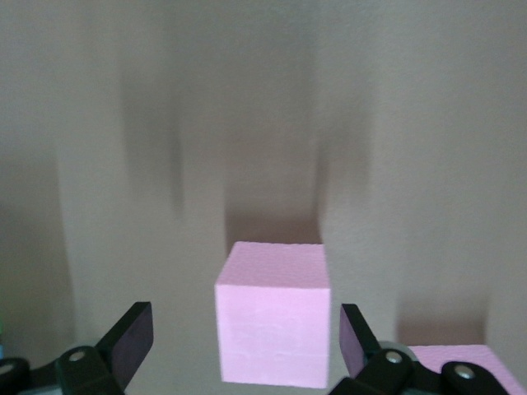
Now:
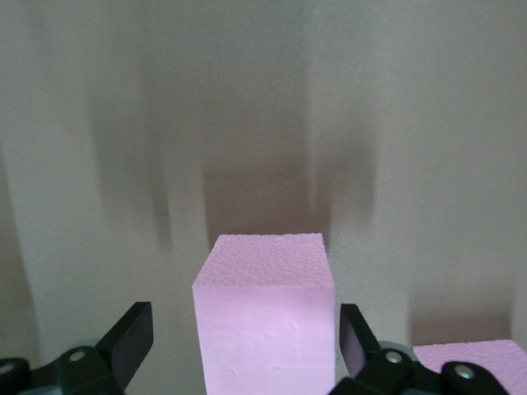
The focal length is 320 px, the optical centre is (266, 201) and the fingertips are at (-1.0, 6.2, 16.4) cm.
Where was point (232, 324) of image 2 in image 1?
[246, 317]
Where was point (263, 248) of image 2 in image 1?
[273, 255]
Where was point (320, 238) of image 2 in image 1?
[322, 248]
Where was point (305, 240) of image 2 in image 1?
[308, 250]
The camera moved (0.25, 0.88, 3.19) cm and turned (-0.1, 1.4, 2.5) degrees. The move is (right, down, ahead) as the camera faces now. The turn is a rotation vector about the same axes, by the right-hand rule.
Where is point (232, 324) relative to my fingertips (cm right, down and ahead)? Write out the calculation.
Same point in image 1: (246, 317)
Lens distortion: small
With the camera's turn undone = (246, 317) rotated by (0.1, -1.4, -2.5) degrees = (243, 317)
Disparity in x = 243 − 232 = 11 px
Pixels from centre = 243 − 266 = -23 px
Depth = (focal length × move right − pixels from centre × move ahead) / disparity = (320 × 0.25 − (-23) × 3.19) / 11 = (80 − (-73.37)) / 11 = 153.37 / 11 = 13.9 cm
Right of the camera = (x − centre x) × depth / focal length = (232 − 266) × 13.9 / 320 = -1.5 cm
Down from the camera = (y − centre y) × depth / focal length = (324 − 201) × 13.9 / 320 = 5.3 cm
From the fingertips = (right, down, depth) − fingertips = (-1.5, 5.3, 13.9) − (-1.0, 6.2, 16.4) = (-0.5, -0.9, -2.5) cm
Would the fingertips close on that exact spot? maybe
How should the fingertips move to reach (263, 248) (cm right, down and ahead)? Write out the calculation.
Same point in image 1: (273, 255)
Lens distortion: small
With the camera's turn undone = (273, 255) rotated by (0.1, -1.4, -2.5) degrees = (268, 254)
Disparity in y = 254 − 248 = 6 px, too small to triangulate
Depth by eye ≈ 16.8 cm
Right of the camera = (x − centre x) × depth / focal length = (263 − 266) × 16.8 / 320 = -0.2 cm
Down from the camera = (y − centre y) × depth / focal length = (248 − 201) × 16.8 / 320 = 2.5 cm
From the fingertips = (right, down, depth) − fingertips = (-0.2, 2.5, 16.8) − (-1.0, 6.2, 16.4) = (0.8, -3.7, 0.4) cm
Would the fingertips close on that exact spot? no
